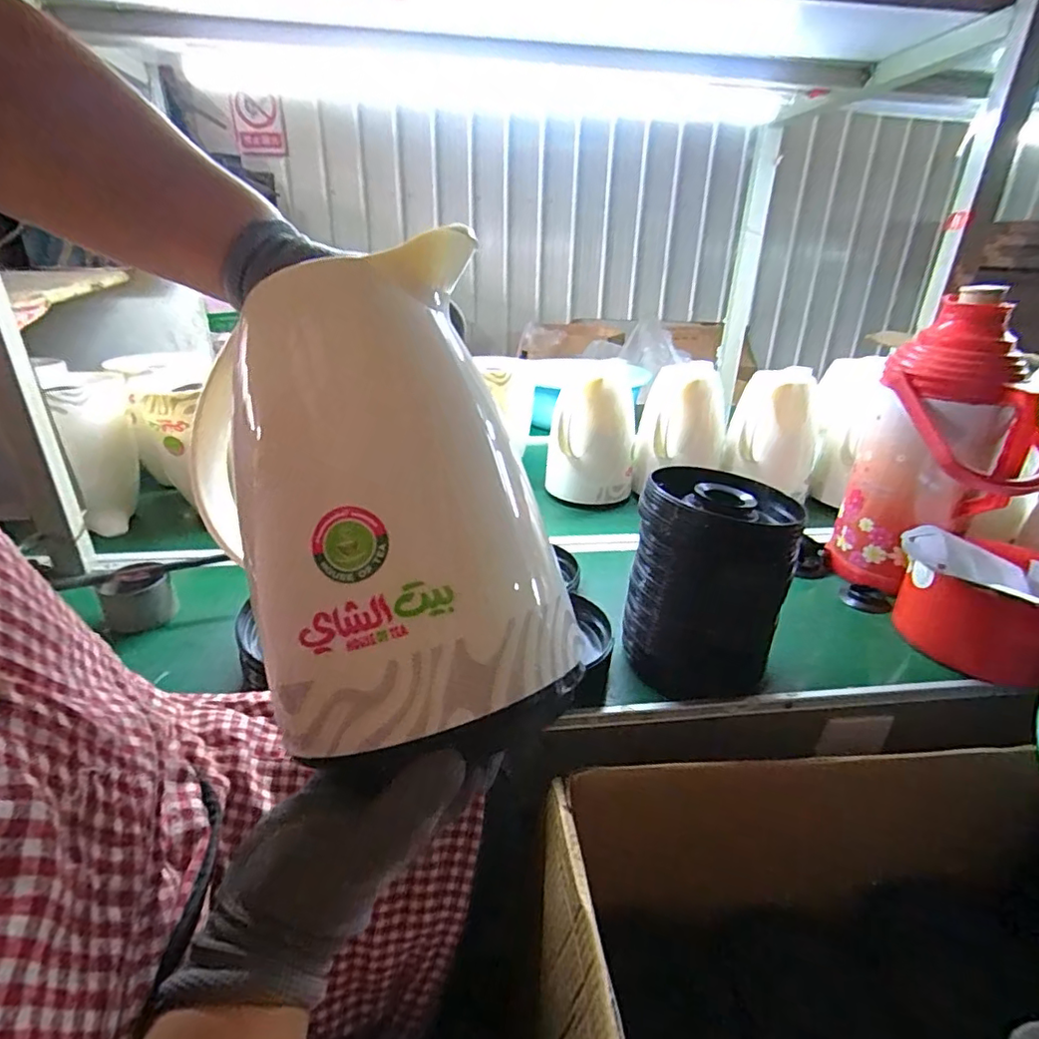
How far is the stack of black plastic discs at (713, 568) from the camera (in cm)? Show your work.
Edge pixels: (713, 470), (713, 700)
Real span ≈ 24.8 cm
Apparent span = 700 − 470 = 230 px
Focal length ≈ 560 px
Depth = focal length × real span / apparent span = 560 × 24.8 / 230 = 60.4 cm
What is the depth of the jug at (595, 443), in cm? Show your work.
Edge pixels: (596, 362), (586, 507)
Real span ≈ 26.7 cm
Apparent span = √((596 − 586)² + (507 − 362)²) = 145 px
Depth = focal length × real span / apparent span = 560 × 26.7 / 145 = 103.1 cm
